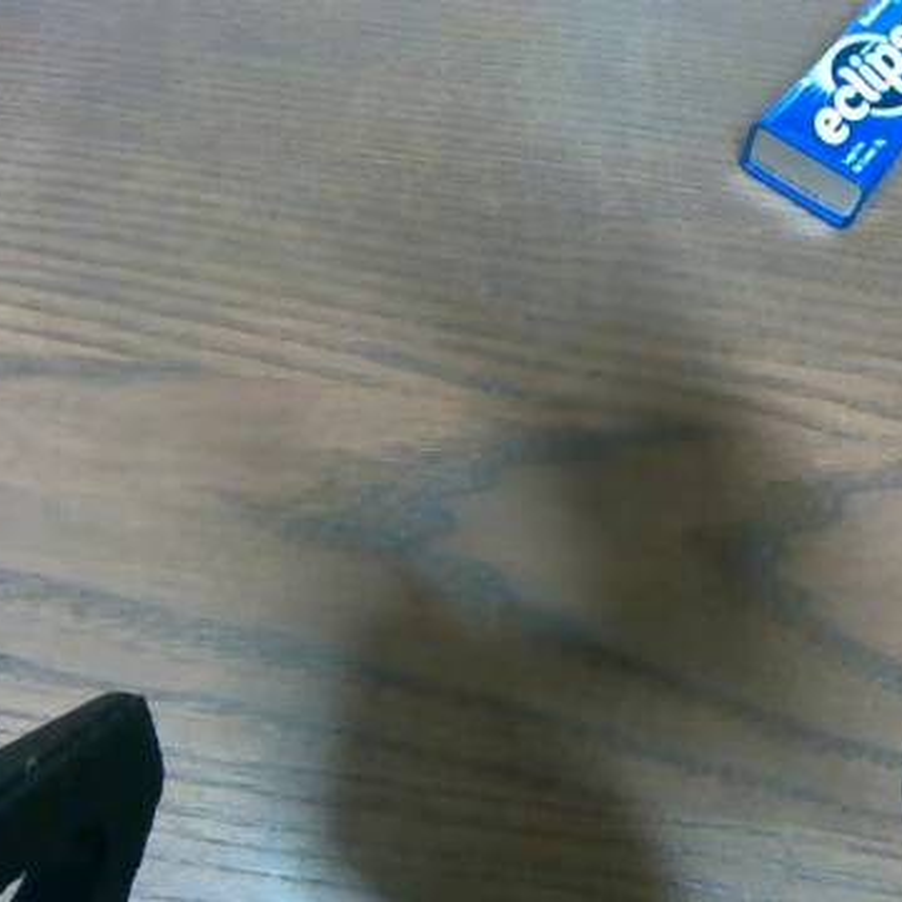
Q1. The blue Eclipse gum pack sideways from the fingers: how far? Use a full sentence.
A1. The lateral offset of the blue Eclipse gum pack from the gripper fingertips is 8.3 centimeters right.

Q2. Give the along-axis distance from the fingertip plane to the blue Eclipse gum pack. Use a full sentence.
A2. The axial distance from the jaws to the blue Eclipse gum pack is 17.1 centimeters.

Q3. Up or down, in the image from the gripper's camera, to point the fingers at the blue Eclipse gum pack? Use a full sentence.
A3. Pointing the TCP at the blue Eclipse gum pack means moving it in the image up.

